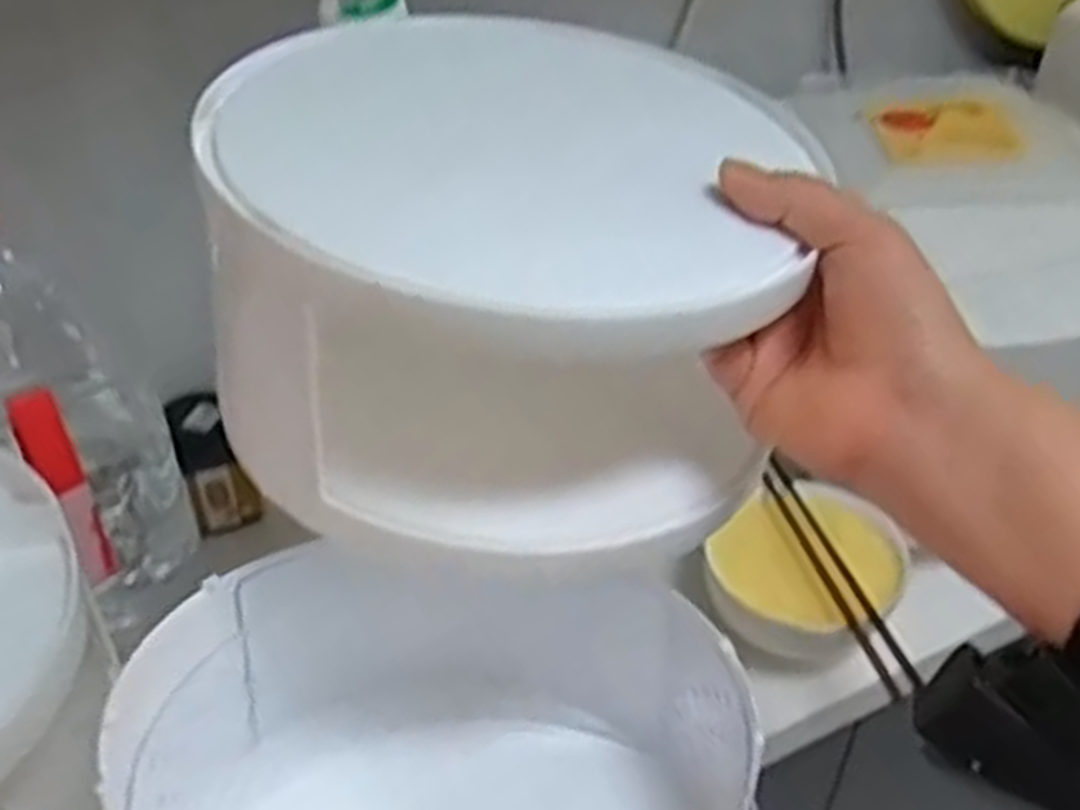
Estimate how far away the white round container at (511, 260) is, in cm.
47.6
